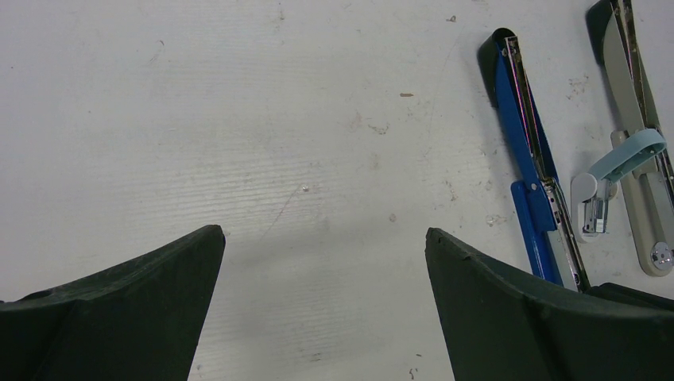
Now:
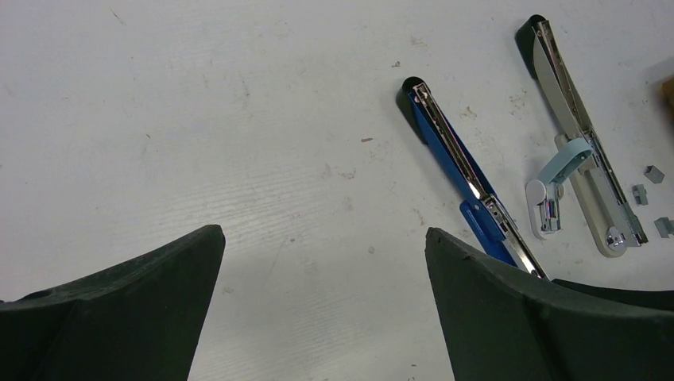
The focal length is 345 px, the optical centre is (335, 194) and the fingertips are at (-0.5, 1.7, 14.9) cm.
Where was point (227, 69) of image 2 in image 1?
out of view
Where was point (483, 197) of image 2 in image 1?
[542, 179]
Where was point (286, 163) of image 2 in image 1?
[313, 103]
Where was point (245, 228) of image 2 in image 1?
[255, 166]
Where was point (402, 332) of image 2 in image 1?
[412, 316]
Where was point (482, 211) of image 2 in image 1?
[538, 193]
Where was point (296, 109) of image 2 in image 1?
[334, 45]
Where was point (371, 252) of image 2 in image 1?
[392, 220]
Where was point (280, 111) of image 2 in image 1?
[316, 44]
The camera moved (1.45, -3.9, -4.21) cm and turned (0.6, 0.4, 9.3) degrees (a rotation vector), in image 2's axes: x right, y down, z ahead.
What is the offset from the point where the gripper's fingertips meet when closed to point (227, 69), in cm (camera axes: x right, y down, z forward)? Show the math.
Same point in image 1: out of view, so can't triangulate
Depth by eye: about 32.8 cm
Right of the camera = (x - centre x) * depth / focal length = (227 - 335) * 32.8 / 345 = -10.3 cm
Down from the camera = (y - centre y) * depth / focal length = (69 - 194) * 32.8 / 345 = -11.9 cm
From the fingertips = (right, down, depth) - fingertips = (-10.3, -11.9, 32.8) - (-0.5, 1.7, 14.9) = (-9.8, -13.6, 17.9) cm
Would the fingertips close on that exact spot? no
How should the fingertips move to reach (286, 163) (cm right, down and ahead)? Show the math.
Same point in image 1: (313, 103)
Lens distortion: small
With the camera's turn undone = (313, 103) rotated by (-0.6, -0.4, -9.3) degrees = (297, 112)
Shift in y = 112 - 163 = -51 px
Pixels from centre = 112 - 194 = -82 px
Depth = (focal length * move down - pixels from centre * move ahead) / shift = (345 * (-3.9) - (-82) * (-4.21)) / (-51) = (-1345.5 - 345.22) / (-51) = -1690.72 / (-51) = 33.2 cm
Right of the camera = (x - centre x) * depth / focal length = (286 - 335) * 33.2 / 345 = -4.7 cm
Down from the camera = (y - centre y) * depth / focal length = (163 - 194) * 33.2 / 345 = -3.0 cm
From the fingertips = (right, down, depth) - fingertips = (-4.7, -3.0, 33.2) - (-0.5, 1.7, 14.9) = (-4.2, -4.7, 18.3) cm
Would the fingertips close on that exact spot? no
